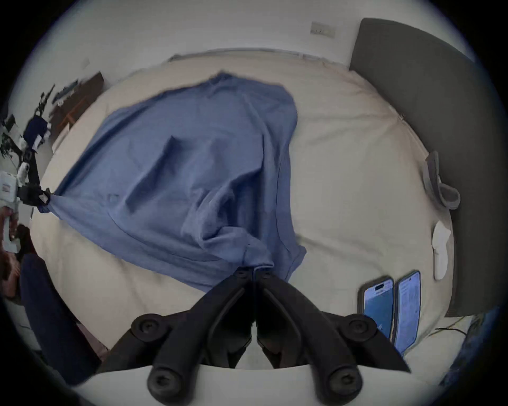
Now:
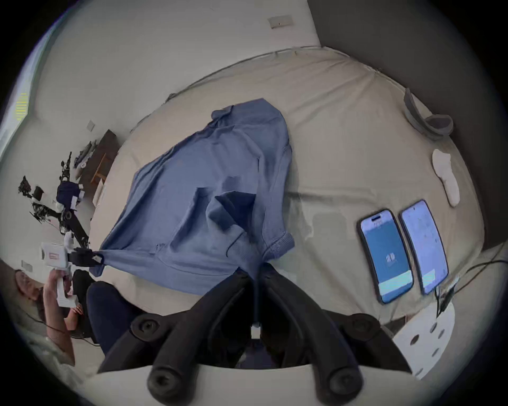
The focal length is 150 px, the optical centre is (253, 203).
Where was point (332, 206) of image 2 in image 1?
[338, 262]
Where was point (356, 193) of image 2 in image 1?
[366, 251]
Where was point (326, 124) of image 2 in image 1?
[349, 151]
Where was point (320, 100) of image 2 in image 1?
[344, 120]
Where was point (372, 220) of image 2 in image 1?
[376, 288]
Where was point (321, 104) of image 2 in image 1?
[345, 124]
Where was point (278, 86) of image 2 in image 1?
[300, 85]
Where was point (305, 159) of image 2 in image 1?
[319, 187]
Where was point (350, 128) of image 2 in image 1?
[373, 167]
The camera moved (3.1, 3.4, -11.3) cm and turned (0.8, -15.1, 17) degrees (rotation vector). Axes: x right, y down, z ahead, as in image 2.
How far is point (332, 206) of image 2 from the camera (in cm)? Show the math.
Match in image 1: (338, 262)
Lens distortion: too large to triangulate
Depth: about 24.5 cm
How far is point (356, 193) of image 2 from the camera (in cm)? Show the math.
Match in image 1: (366, 251)
Lens distortion: too large to triangulate
Depth: about 23.5 cm
